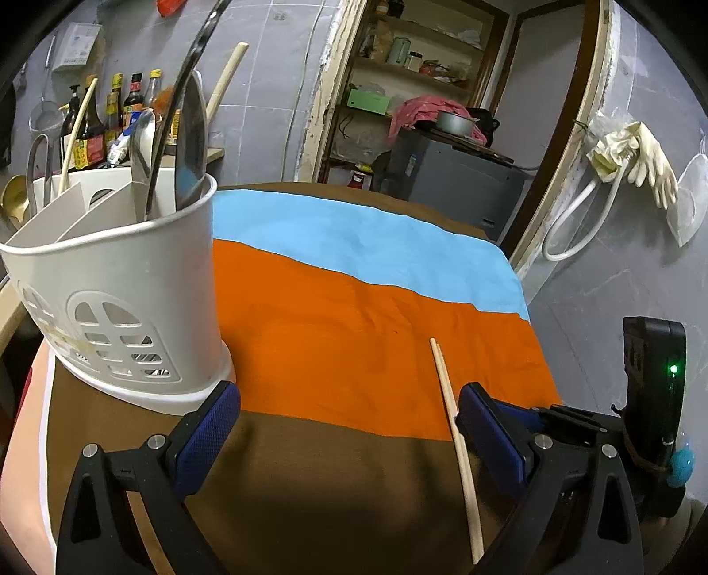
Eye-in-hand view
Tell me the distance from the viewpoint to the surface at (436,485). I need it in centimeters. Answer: about 13.9 centimeters
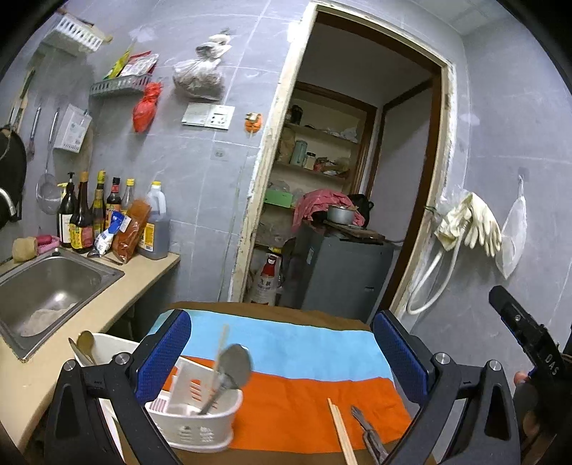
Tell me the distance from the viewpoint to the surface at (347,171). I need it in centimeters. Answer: about 196.2 centimeters
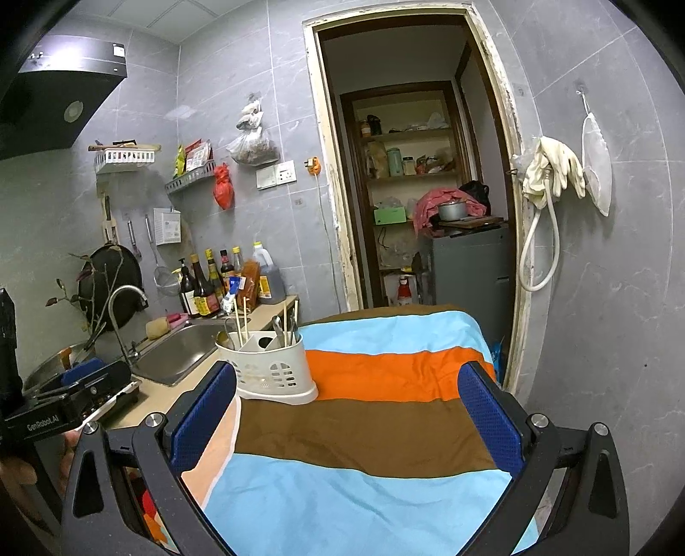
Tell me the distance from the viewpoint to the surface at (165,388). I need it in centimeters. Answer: about 51.9 centimeters
